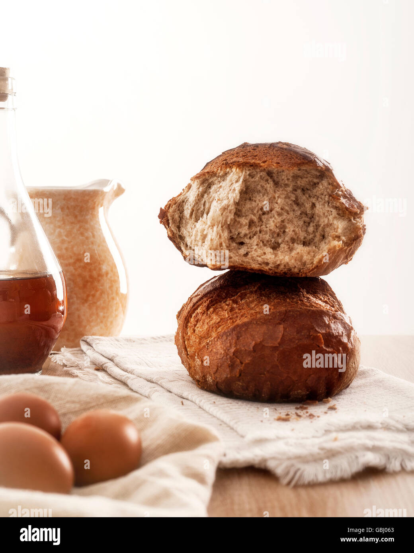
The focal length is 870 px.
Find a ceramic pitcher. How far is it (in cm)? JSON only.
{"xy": [86, 256], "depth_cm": 86.7}
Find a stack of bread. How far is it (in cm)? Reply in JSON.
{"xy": [266, 275], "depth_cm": 71.5}
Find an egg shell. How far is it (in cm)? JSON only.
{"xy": [102, 446], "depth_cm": 54.1}
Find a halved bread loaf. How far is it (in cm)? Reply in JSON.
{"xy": [266, 213], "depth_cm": 68.3}
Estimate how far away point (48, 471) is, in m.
0.512
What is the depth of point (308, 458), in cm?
57.2
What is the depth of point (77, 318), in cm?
86.1
